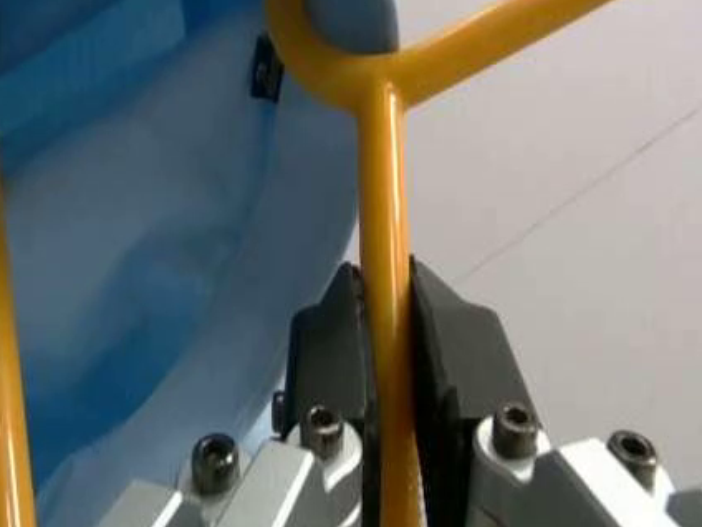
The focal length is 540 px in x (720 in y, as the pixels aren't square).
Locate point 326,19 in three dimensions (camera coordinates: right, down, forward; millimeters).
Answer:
(-7, -49, 146)

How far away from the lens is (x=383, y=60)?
0.452 ft

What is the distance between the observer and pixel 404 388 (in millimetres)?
118

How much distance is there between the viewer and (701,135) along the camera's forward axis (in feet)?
1.705

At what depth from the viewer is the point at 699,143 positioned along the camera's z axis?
0.520m

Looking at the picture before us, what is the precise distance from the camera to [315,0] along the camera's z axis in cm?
14.6

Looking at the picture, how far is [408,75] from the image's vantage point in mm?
138

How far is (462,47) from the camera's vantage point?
140mm

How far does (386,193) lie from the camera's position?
0.130 metres

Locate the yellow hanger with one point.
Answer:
(381, 171)
